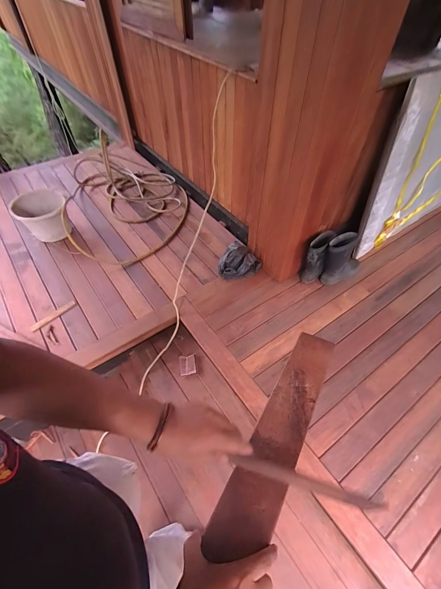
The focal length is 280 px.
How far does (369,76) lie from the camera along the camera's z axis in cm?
93.4

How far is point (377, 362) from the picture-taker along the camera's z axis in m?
1.16

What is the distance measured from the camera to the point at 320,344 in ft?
2.14

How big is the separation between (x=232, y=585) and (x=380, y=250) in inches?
70.88

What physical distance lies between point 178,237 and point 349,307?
101.7cm

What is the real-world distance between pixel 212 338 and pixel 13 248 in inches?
50.11

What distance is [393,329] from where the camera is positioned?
4.154ft

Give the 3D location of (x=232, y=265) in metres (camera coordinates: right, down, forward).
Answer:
(0.070, -0.136, 1.427)

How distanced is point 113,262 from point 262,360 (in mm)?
924

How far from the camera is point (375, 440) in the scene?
0.95 metres

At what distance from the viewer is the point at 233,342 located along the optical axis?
1209 mm

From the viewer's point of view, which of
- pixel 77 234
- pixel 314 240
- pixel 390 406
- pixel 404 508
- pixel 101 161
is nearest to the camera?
pixel 404 508

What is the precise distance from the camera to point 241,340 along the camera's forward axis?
1.22 meters

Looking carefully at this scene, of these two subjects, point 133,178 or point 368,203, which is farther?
point 133,178

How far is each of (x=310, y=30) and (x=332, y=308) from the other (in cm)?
101.1

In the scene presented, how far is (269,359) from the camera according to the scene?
3.786 feet

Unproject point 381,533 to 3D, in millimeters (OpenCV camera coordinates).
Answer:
(511, 756, 787)

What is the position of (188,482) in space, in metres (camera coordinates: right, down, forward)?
(-0.126, 0.769, 1.069)

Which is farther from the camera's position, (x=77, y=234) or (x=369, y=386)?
(x=77, y=234)

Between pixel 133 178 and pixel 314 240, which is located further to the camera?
pixel 133 178

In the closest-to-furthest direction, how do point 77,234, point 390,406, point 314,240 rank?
point 390,406, point 314,240, point 77,234

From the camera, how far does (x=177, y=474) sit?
1092 mm

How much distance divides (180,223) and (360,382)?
129.2 cm
